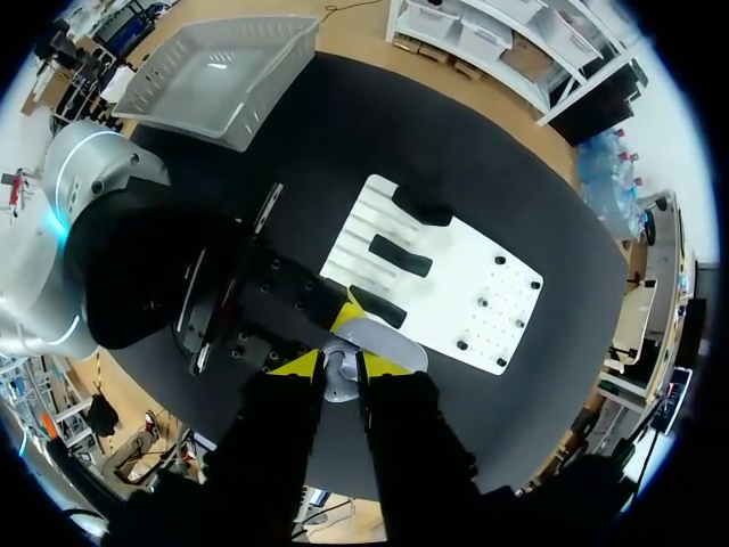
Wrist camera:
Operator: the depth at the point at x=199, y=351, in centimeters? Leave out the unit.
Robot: 12.0
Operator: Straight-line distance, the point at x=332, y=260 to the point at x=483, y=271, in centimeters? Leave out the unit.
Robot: 19.1
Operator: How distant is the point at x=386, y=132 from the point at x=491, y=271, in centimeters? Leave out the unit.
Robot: 22.7
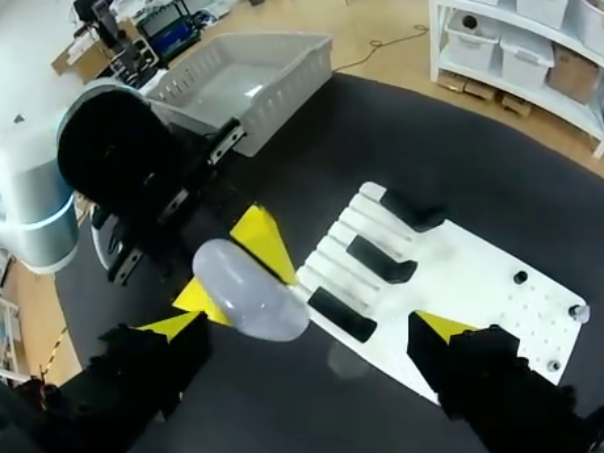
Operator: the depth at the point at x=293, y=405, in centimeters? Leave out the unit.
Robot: 22.6
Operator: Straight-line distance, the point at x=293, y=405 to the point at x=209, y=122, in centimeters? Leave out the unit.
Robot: 34.5
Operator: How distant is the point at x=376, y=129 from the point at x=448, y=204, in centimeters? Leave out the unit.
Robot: 14.3
